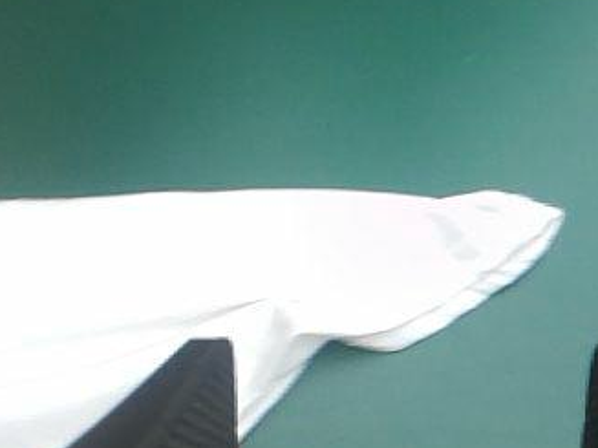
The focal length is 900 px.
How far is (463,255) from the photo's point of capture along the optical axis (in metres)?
0.432

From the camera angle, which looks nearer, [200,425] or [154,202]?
[200,425]

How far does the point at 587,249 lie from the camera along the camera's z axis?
1.422 ft

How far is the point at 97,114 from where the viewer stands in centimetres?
47.5

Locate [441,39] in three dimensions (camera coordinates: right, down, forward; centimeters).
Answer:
(7.7, -10.0, 48.1)

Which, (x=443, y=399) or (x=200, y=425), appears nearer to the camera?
(x=200, y=425)

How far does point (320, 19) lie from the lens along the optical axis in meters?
0.489

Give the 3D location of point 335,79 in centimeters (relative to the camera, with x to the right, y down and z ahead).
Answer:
(1.9, -7.7, 47.5)

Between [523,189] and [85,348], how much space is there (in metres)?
0.222

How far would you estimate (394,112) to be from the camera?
1.531 feet

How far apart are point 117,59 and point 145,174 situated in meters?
0.070

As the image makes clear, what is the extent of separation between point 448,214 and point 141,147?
159mm

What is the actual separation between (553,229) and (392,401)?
11.6 centimetres

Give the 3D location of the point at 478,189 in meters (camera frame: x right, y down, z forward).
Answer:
(0.090, -0.017, 0.448)

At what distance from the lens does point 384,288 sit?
0.428 meters

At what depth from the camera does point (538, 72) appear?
471 mm

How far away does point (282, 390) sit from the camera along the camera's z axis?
41.8 centimetres

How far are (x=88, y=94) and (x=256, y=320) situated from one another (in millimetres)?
152

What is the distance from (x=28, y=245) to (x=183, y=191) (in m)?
0.076

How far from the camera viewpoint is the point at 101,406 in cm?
41.9
